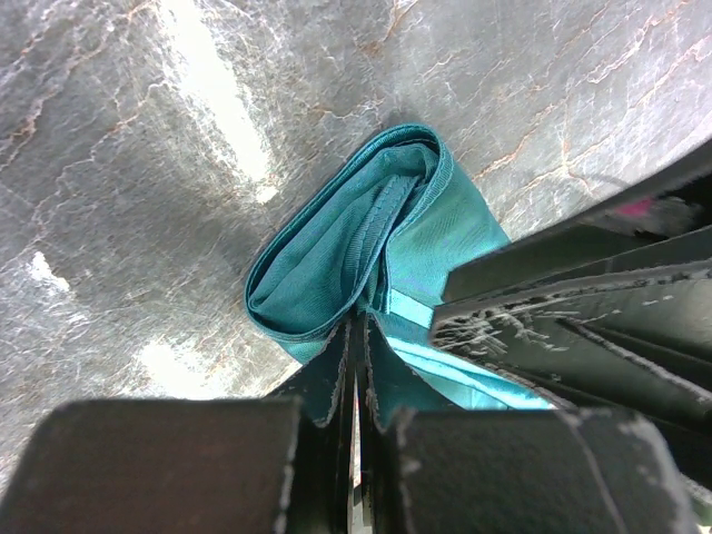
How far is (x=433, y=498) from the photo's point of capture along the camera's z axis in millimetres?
29

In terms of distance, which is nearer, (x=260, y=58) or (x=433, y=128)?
(x=260, y=58)

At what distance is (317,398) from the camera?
3.12 inches

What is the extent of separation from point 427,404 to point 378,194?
0.263 ft

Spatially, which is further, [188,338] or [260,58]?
[188,338]

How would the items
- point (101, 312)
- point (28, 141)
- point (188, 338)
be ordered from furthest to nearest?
point (188, 338) > point (101, 312) > point (28, 141)

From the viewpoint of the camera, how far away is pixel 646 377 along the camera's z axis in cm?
10.4

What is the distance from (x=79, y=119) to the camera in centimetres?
9.4

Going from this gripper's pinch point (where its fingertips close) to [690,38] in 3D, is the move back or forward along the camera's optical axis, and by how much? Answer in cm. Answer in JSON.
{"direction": "forward", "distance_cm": 7.7}

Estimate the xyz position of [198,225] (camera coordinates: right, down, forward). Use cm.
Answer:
(-4.6, -1.2, 12.2)

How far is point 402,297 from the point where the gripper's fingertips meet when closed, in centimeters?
2.7

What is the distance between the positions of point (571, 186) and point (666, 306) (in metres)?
0.157

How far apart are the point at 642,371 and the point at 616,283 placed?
0.088ft

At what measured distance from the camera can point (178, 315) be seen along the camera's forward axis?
0.437 feet

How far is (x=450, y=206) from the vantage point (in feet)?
0.489

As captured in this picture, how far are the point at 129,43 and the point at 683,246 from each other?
0.124 meters

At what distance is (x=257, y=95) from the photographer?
0.113 m

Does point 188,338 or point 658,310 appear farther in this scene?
point 188,338

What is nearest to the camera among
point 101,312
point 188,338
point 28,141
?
point 28,141

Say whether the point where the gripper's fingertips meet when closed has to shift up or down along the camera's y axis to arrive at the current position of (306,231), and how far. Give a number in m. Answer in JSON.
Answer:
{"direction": "up", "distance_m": 0.030}

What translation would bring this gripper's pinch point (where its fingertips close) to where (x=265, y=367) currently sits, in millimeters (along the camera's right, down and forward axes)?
(-36, 19, 18)

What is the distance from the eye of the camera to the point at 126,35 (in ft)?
0.299

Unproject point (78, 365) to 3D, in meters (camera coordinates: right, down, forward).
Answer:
(-0.081, 0.027, 0.123)

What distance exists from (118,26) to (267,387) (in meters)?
0.130

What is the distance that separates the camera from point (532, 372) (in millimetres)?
118

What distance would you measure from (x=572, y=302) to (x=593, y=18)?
13.8cm

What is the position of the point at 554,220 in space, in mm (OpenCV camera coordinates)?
(107, -27, 242)
